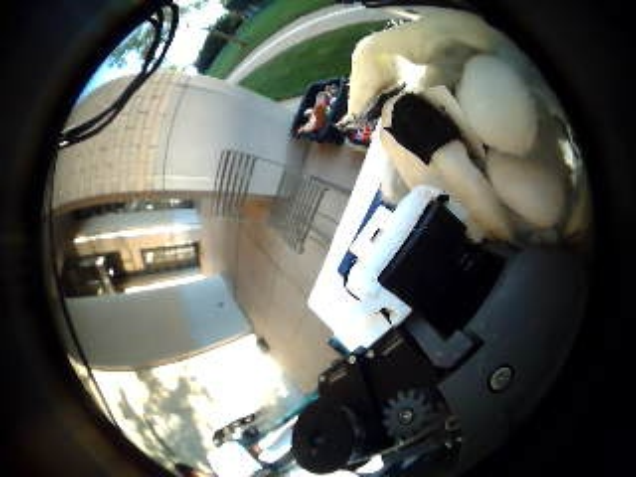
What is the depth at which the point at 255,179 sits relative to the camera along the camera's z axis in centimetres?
117.0

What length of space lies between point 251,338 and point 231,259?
1775mm

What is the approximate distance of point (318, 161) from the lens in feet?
4.37

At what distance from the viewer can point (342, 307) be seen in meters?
0.37

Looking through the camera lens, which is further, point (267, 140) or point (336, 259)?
point (267, 140)

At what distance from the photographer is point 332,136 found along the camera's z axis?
997mm

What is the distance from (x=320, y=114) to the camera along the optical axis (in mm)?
906

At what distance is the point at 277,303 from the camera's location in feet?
6.62

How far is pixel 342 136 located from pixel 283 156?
0.55m

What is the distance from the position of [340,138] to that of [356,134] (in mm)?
244

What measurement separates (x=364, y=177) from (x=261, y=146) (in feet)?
3.62

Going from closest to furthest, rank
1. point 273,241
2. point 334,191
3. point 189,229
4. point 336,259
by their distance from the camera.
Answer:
point 336,259 < point 334,191 < point 273,241 < point 189,229

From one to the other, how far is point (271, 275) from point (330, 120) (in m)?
1.93

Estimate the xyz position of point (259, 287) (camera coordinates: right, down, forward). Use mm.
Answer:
(-938, 865, 2306)

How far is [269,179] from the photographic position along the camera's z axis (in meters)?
1.26

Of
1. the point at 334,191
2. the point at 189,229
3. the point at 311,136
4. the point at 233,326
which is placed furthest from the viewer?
the point at 189,229

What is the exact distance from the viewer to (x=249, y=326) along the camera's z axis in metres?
2.82

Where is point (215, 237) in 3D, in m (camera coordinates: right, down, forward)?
(-2.839, 0.089, 3.757)

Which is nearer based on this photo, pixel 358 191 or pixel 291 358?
pixel 358 191

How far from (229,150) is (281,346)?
2.77 metres

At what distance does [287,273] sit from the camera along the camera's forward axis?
1797 mm

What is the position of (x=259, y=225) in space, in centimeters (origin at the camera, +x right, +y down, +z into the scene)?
(-84.0, -12.9, 213.0)

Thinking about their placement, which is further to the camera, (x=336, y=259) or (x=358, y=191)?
(x=336, y=259)
